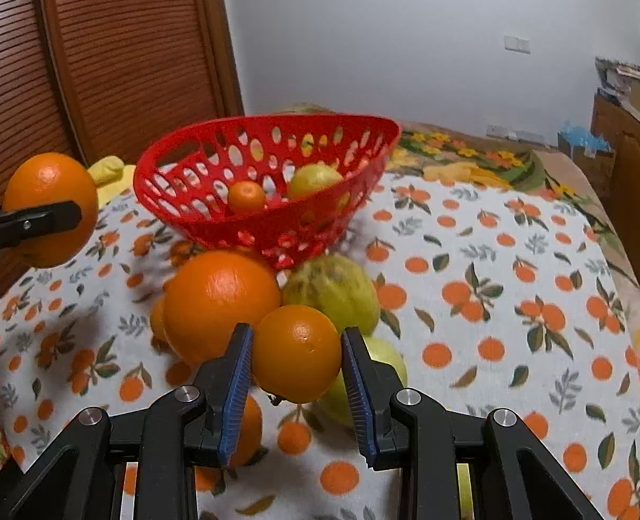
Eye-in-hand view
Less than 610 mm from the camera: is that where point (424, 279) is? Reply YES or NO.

YES.

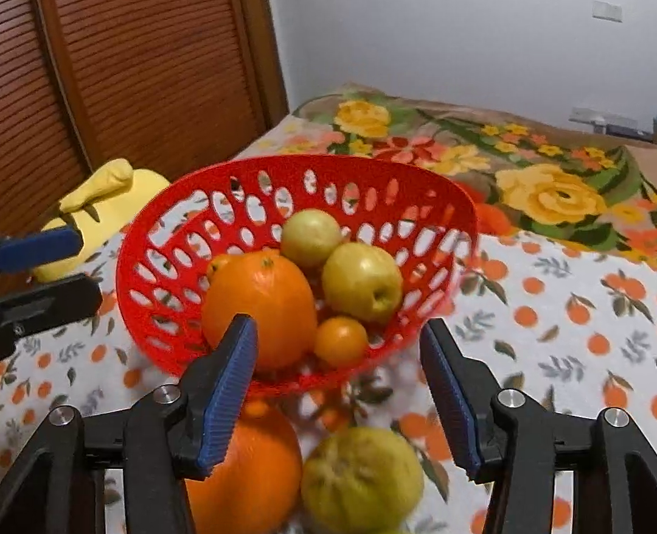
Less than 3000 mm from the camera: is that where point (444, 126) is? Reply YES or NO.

YES.

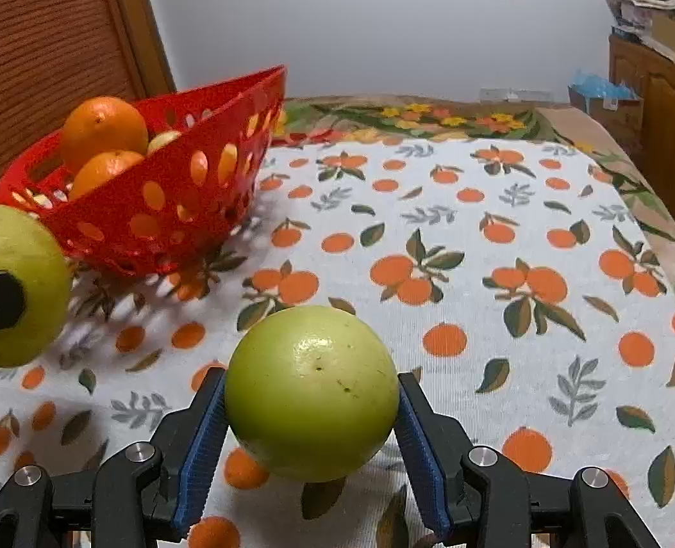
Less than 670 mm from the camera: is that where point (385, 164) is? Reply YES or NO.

YES.

